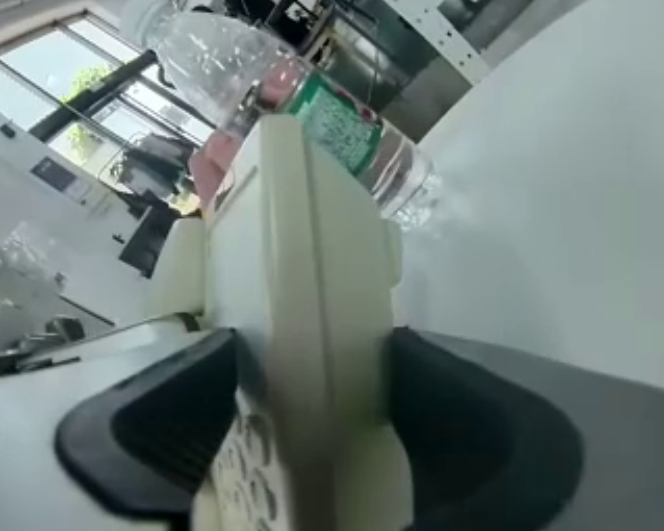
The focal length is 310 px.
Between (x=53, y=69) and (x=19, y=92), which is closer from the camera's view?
(x=19, y=92)

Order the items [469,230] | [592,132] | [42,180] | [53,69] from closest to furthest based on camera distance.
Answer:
[592,132]
[469,230]
[42,180]
[53,69]

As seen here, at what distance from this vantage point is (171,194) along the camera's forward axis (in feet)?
11.80

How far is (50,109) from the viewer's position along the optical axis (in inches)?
117.53

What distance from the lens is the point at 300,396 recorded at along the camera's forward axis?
86mm

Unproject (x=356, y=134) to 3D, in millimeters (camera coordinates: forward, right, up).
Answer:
(166, 15, 73)

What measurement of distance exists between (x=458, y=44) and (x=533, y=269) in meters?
0.53

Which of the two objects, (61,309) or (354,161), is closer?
(354,161)

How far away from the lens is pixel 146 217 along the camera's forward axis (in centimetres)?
299.2

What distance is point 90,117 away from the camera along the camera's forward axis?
3.47 m

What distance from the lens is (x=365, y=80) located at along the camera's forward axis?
5.001 feet

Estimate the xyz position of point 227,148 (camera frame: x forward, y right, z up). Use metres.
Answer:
(1.141, -0.417, 0.452)

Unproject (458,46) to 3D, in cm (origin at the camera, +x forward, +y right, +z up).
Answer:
(46.5, 24.7, 38.6)

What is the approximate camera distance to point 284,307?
85 mm

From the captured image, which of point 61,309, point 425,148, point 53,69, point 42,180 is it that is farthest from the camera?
point 53,69

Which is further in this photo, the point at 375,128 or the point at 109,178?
the point at 109,178

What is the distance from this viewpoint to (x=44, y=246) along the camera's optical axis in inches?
87.78

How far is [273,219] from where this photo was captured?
0.283 ft

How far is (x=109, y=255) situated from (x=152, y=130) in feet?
8.82

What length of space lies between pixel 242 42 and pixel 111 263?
10.306 feet

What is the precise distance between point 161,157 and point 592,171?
429.3 centimetres

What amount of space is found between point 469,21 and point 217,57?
121.2cm

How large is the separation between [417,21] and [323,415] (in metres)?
0.60
